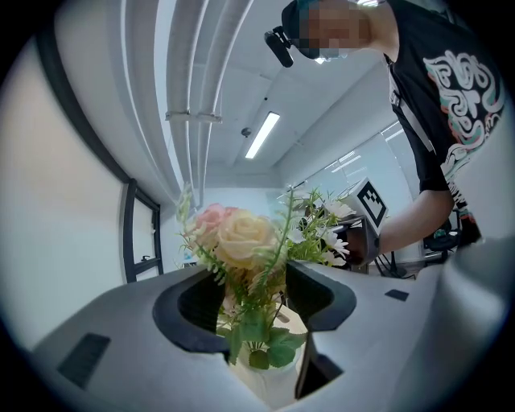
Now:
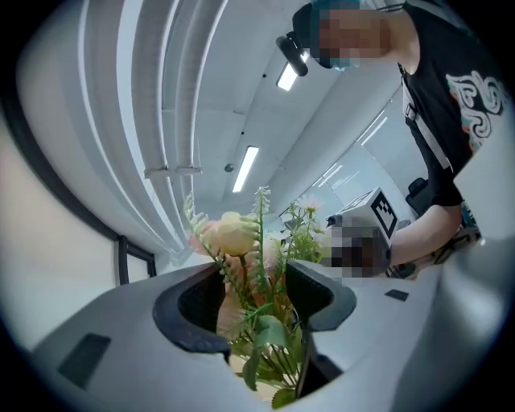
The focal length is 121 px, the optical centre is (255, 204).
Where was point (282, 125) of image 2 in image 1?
[308, 98]
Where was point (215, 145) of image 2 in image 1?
[235, 106]
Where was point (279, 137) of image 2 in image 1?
[303, 110]
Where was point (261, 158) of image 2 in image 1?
[280, 127]
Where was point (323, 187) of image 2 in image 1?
[337, 173]
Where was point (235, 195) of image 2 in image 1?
[247, 161]
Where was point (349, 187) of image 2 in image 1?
[362, 177]
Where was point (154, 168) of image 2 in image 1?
[176, 111]
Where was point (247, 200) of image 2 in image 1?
[258, 170]
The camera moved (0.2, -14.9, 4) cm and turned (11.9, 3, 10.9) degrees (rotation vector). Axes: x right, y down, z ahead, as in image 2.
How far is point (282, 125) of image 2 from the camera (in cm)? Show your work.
Same point in image 1: (308, 98)
Lens distortion: too large to triangulate
Estimated depth: about 224.6 cm
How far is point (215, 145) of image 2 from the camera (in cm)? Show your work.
Same point in image 1: (235, 106)
Lens distortion: too large to triangulate
Estimated depth: about 208.9 cm
